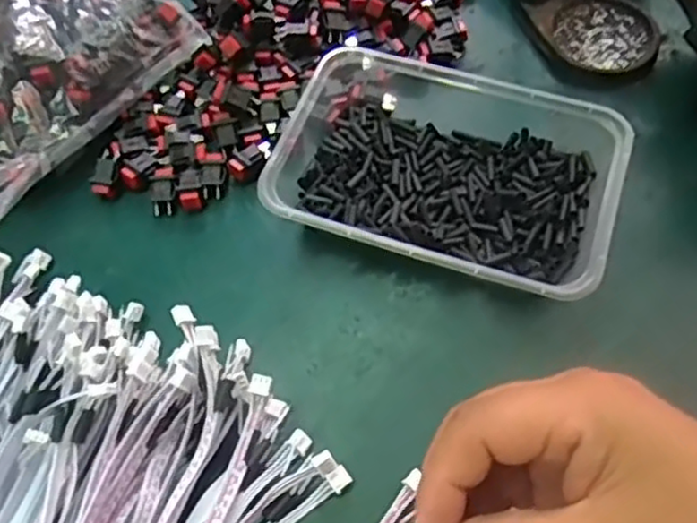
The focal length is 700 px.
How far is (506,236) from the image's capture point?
35.4 centimetres

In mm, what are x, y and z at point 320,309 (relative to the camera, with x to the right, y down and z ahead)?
(-14, 24, 351)

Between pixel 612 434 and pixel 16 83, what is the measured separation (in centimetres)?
32.6

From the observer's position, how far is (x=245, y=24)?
411 millimetres

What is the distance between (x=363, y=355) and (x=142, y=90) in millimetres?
199

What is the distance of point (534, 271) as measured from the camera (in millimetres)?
338

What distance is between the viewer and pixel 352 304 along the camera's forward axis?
351mm

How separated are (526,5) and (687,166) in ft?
0.45

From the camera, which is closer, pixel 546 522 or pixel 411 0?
pixel 546 522

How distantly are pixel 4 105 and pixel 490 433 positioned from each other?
295 mm

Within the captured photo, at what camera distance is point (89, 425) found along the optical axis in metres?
0.30

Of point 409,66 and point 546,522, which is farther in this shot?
point 409,66

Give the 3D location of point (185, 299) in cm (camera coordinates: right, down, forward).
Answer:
(-8.3, 1.9, 35.5)

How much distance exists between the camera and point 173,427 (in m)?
0.31

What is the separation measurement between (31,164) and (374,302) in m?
0.19

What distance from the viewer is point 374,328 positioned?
343 mm

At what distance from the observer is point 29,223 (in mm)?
372

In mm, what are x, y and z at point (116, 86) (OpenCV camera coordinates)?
(-128, -96, 385)

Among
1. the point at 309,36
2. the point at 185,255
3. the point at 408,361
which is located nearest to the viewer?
the point at 408,361

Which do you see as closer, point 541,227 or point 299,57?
point 541,227

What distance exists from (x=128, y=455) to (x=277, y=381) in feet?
0.24

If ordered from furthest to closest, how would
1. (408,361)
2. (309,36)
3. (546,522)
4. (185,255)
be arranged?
(309,36) → (185,255) → (408,361) → (546,522)

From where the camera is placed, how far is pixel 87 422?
0.977ft
